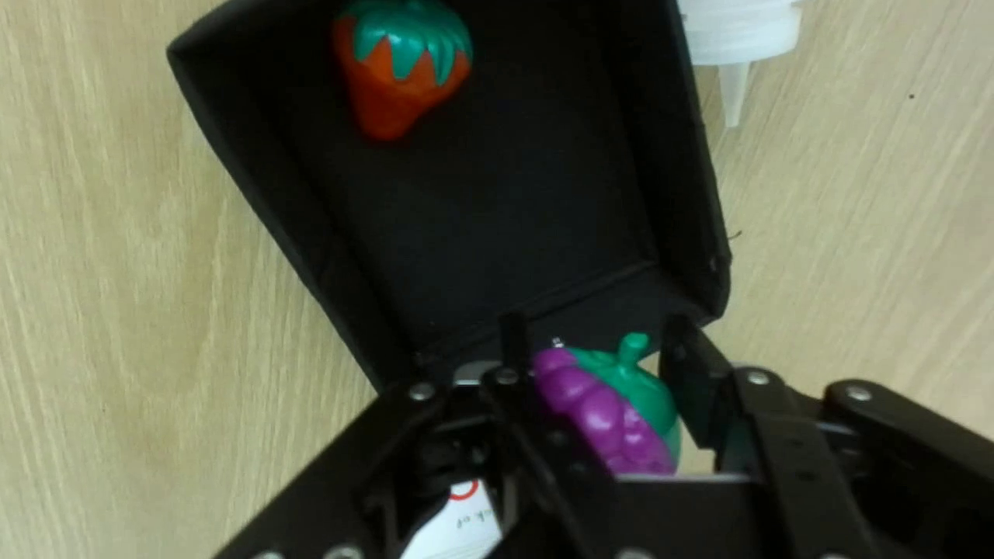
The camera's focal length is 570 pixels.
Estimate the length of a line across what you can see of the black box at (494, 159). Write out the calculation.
Real span ≈ 14.8 cm
Edges: (253, 207), (701, 119)
Span in pixels = √((701 - 253)² + (207 - 119)²) = 457 px
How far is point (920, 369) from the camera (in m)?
0.36
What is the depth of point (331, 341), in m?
0.27
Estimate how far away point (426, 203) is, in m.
0.24
